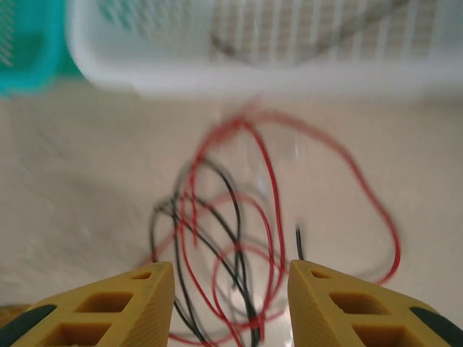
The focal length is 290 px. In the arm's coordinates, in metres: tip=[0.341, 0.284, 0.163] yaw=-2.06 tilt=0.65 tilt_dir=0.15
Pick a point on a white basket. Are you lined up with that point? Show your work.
White basket: at (152, 47)
Where the gripper would land, going straight down: (309, 220)
Error right in the picture ≈ -0.108 m
Error up in the picture ≈ 0.137 m
Picture right, in the arm's axes = (cos(yaw), sin(yaw)) = (cos(-2.06), sin(-2.06)) = (-0.470, -0.883)
Picture up, in the arm's axes = (-sin(yaw), cos(yaw)) = (0.883, -0.470)
Move = error right × picture right + error up × picture up = -0.108 × (-0.470, -0.883) + 0.137 × (0.883, -0.470) = (0.172, 0.031) m
Target = tip + move = (0.341, 0.284) + (0.172, 0.031) = (0.513, 0.315) m
Distance to move = √(0.172² + 0.031²) = 0.175 m
Lined up (within 0.02 m)? 0.175 ≥ 0.02, so no
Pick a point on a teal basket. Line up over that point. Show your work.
Teal basket: at (32, 45)
Where the gripper would land, going straight down: (309, 220)
Error right in the picture ≈ -0.346 m
Error up in the picture ≈ 0.211 m
Picture right, in the arm's axes = (cos(yaw), sin(yaw)) = (cos(-2.06), sin(-2.06)) = (-0.470, -0.883)
Picture up, in the arm's axes = (-sin(yaw), cos(yaw)) = (0.883, -0.470)
Move = error right × picture right + error up × picture up = -0.346 × (-0.470, -0.883) + 0.211 × (0.883, -0.470) = (0.349, 0.206) m
Target = tip + move = (0.341, 0.284) + (0.349, 0.206) = (0.690, 0.490) m
Distance to move = √(0.349² + 0.206²) = 0.405 m
Lined up already (within 0.02 m)? 0.405 ≥ 0.02, so no
